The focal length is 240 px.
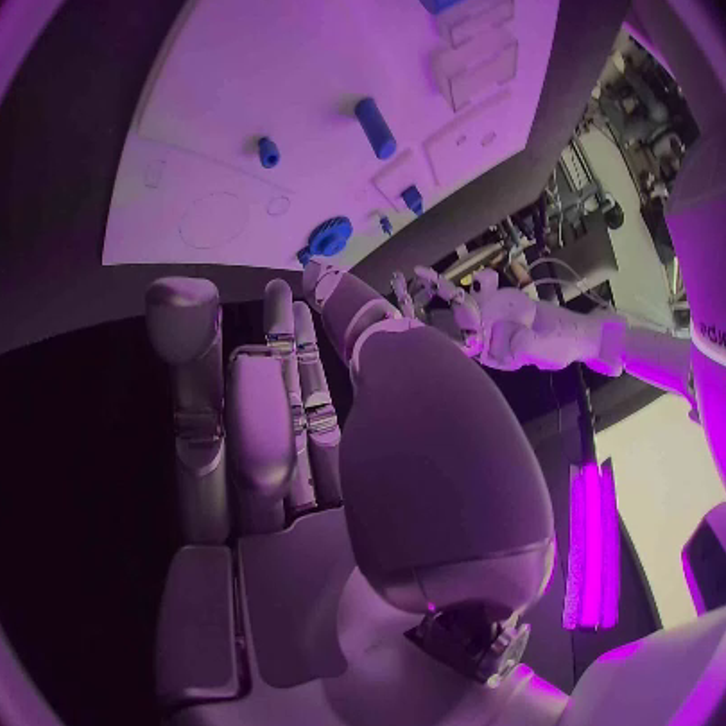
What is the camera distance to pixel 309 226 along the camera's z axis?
26.6 centimetres

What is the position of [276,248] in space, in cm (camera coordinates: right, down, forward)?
(-10.6, -11.3, 27.4)

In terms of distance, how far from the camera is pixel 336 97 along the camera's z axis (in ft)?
0.430

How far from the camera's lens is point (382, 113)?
160mm

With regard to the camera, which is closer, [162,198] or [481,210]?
[162,198]

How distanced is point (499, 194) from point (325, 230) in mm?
424

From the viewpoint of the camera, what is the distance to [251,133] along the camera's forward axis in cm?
12.6

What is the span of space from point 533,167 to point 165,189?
0.593 meters

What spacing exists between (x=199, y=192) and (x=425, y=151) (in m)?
0.228

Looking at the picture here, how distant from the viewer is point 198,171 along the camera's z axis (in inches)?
5.00

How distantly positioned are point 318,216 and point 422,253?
412 millimetres

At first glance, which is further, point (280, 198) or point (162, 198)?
point (280, 198)

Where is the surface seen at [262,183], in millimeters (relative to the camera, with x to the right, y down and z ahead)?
(-85, -122, 173)

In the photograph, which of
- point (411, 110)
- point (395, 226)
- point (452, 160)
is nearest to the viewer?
point (411, 110)

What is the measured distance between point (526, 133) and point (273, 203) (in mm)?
359

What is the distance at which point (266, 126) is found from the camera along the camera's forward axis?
127 millimetres

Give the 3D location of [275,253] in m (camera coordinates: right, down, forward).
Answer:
(-0.110, -0.110, 0.280)

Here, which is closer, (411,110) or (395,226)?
(411,110)

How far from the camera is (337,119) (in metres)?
0.149

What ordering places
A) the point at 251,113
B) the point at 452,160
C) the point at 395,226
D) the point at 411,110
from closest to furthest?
the point at 251,113 → the point at 411,110 → the point at 452,160 → the point at 395,226

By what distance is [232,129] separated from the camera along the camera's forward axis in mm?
115

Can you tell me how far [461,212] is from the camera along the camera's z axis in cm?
44.8

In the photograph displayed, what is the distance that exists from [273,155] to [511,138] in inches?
12.92
